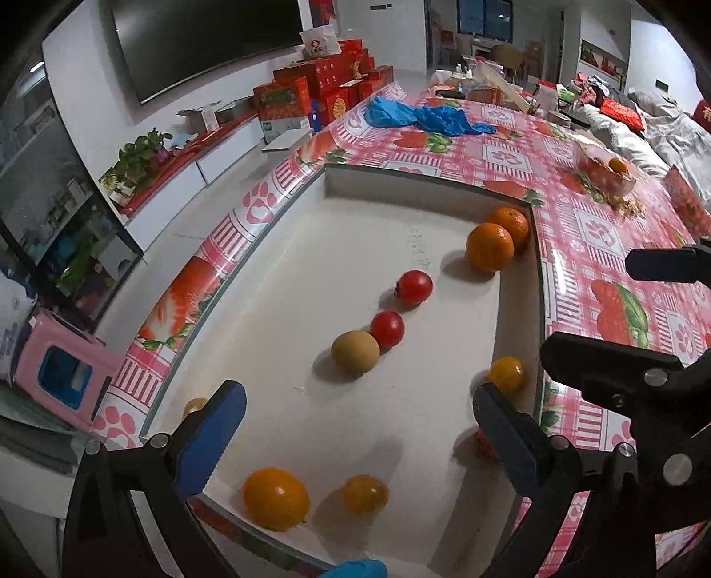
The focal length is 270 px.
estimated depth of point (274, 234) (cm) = 21
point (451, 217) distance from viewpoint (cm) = 24
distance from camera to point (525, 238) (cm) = 19
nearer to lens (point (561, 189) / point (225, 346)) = point (225, 346)
